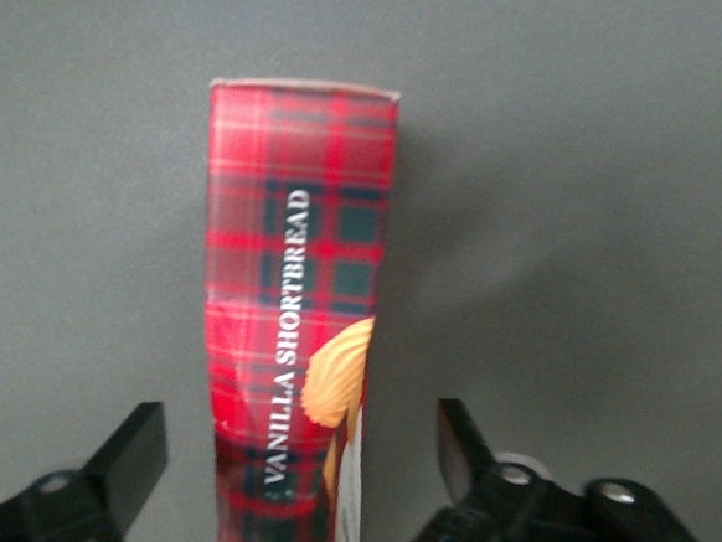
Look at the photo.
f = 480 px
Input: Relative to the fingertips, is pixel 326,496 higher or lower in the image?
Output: lower
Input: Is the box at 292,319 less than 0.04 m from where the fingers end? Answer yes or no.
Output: no
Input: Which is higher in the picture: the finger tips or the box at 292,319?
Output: the box at 292,319
